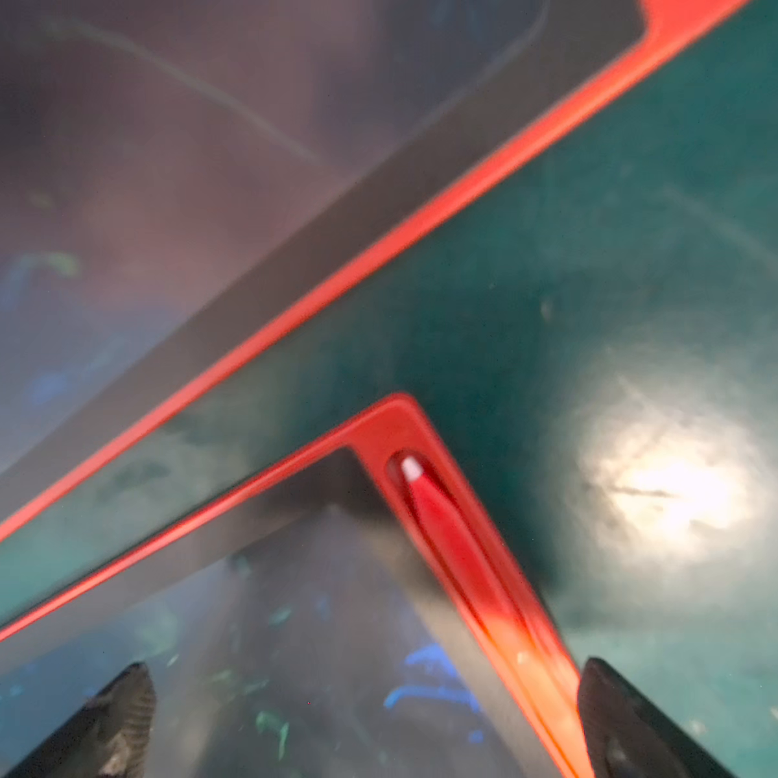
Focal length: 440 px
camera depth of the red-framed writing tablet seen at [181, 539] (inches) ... 4.3
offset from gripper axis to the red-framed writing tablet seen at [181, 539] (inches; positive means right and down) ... -1.8, -0.6
